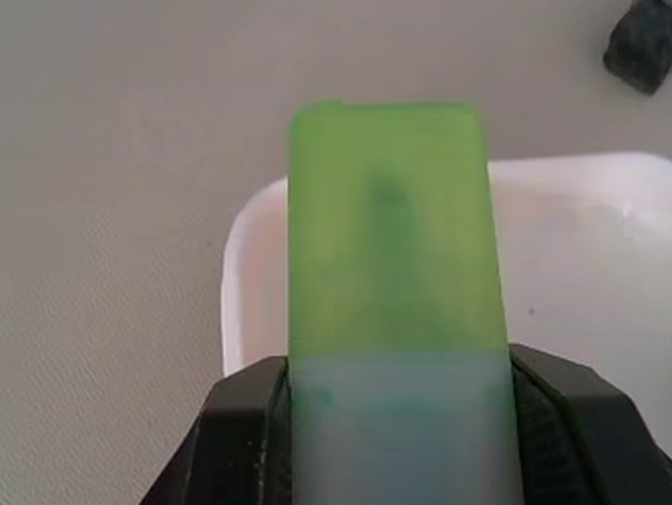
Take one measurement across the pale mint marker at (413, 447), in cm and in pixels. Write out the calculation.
Real span ≈ 2.3 cm
Endpoints: (294, 447), (514, 447)
Span in the image = 514 − 294 = 220 px
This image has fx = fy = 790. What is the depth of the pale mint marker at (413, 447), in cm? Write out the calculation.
Distance from the camera = focal length × real span / span in the image = 790 × 2.3 / 220 = 8.3 cm
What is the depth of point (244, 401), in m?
0.080
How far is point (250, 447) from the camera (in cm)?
7.1
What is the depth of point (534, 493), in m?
0.078
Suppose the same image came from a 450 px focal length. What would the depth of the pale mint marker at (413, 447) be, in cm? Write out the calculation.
Distance from the camera = focal length × real span / span in the image = 450 × 2.3 / 220 = 4.7 cm
